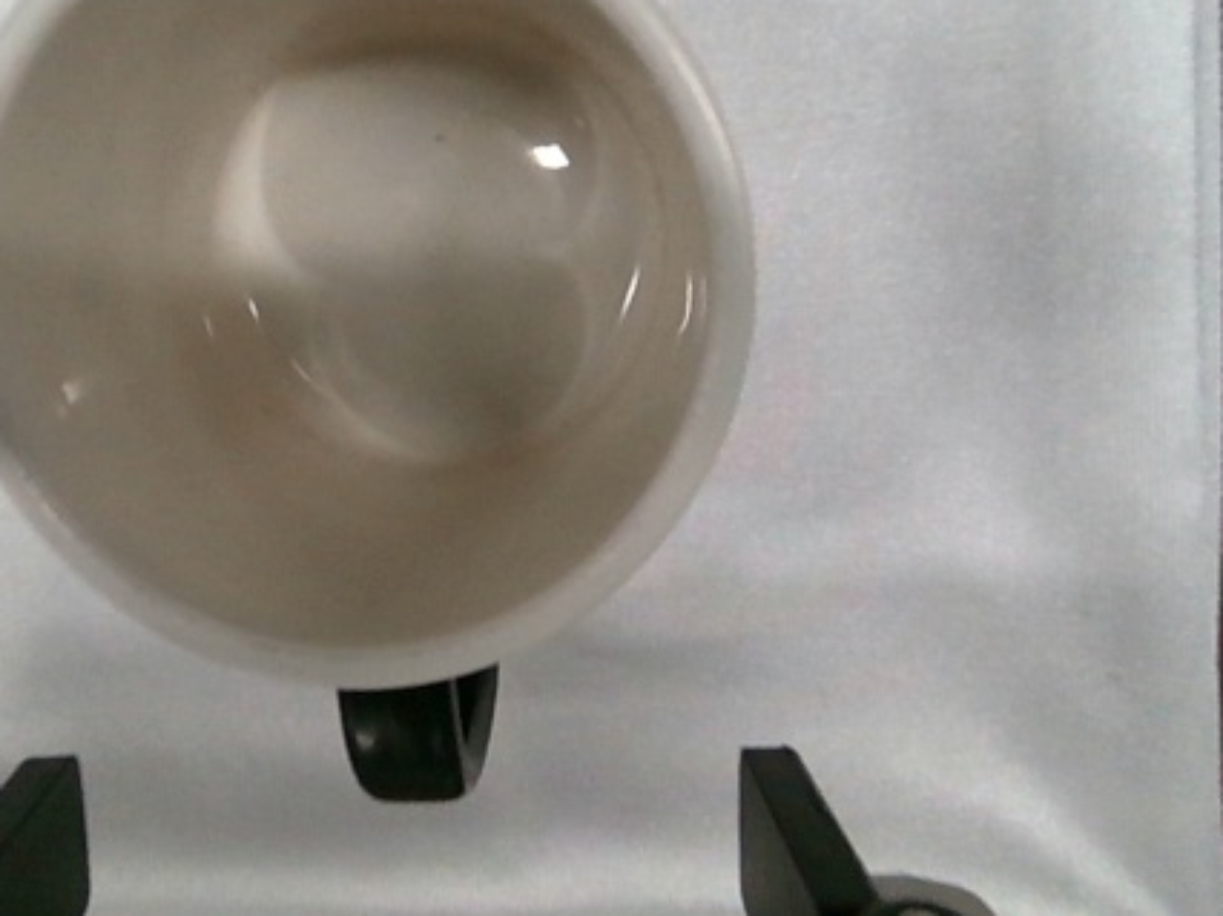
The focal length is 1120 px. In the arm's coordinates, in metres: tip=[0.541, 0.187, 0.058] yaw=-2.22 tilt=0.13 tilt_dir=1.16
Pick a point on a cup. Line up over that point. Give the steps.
Cup: pixel (345, 216)
Where the gripper would land: (415, 767)
Offset right in the picture ≈ -0.020 m
Offset up in the picture ≈ 0.080 m
Picture right, in the arm's axes = (cos(yaw), sin(yaw)) = (cos(-2.22), sin(-2.22)) = (-0.605, -0.797)
Picture up, in the arm's axes = (-sin(yaw), cos(yaw)) = (0.797, -0.605)
Move = offset right · picture right + offset up · picture up = -0.020 · (-0.605, -0.797) + 0.080 · (0.797, -0.605) = (0.076, -0.032) m
Goal = tip + move = (0.541, 0.187) + (0.076, -0.032) = (0.617, 0.155) m
Distance to move = √(0.076² + (-0.032)²) = 0.082 m
Lined up before moving (within 0.02 m)? 0.082 ≥ 0.02, so no
